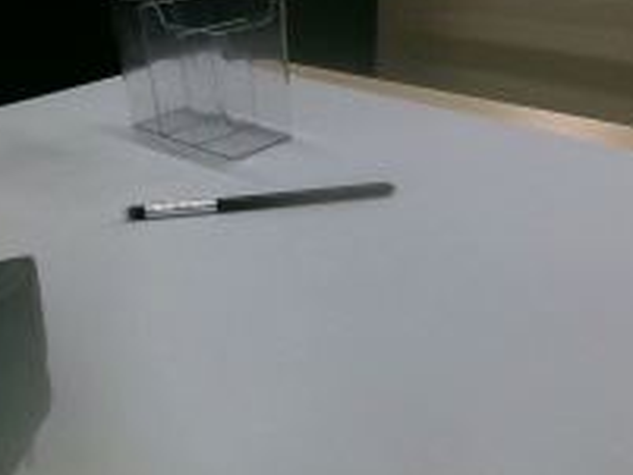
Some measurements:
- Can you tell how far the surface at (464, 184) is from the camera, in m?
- 0.401 metres
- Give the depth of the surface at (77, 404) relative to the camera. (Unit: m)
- 0.251 metres
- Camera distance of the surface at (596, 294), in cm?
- 29.2 centimetres
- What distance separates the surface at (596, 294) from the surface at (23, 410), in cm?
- 26.1 centimetres
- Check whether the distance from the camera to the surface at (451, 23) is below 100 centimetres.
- No
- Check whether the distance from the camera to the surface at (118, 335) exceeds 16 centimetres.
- Yes
